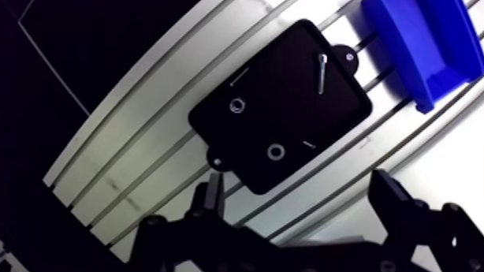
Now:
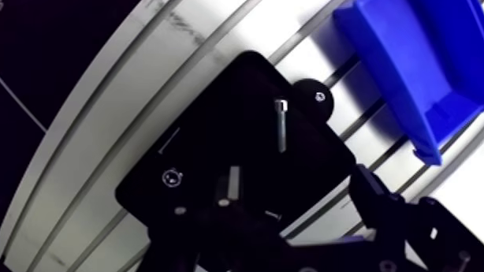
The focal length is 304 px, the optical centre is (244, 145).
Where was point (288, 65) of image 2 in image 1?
[327, 34]
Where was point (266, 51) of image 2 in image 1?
[314, 22]
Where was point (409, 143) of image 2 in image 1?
[412, 102]
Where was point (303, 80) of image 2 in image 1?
[337, 45]
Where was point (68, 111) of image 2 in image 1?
[158, 49]
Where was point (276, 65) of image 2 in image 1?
[321, 32]
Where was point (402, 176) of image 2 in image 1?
[407, 128]
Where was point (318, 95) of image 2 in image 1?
[348, 55]
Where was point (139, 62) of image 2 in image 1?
[224, 19]
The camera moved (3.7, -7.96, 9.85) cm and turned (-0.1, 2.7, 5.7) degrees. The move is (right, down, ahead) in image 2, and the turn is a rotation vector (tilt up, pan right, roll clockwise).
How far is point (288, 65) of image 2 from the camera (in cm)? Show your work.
Match in image 1: (327, 34)
Lens distortion: too large to triangulate
Depth by eye: about 25.8 cm
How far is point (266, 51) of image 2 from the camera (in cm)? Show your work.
Match in image 1: (314, 22)
Lens distortion: too large to triangulate
Depth by eye: about 25.4 cm
